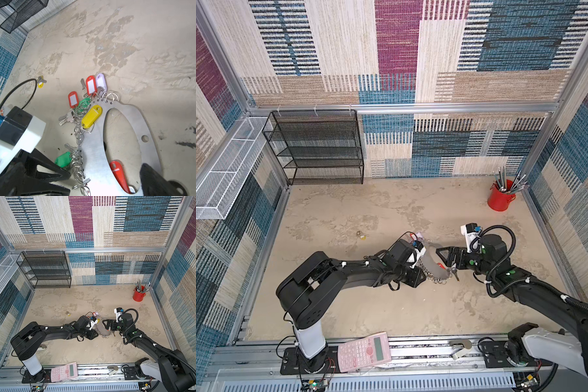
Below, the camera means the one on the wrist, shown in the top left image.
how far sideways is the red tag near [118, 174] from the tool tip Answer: right by 0.054 m
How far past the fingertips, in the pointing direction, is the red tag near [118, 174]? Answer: 0.047 m
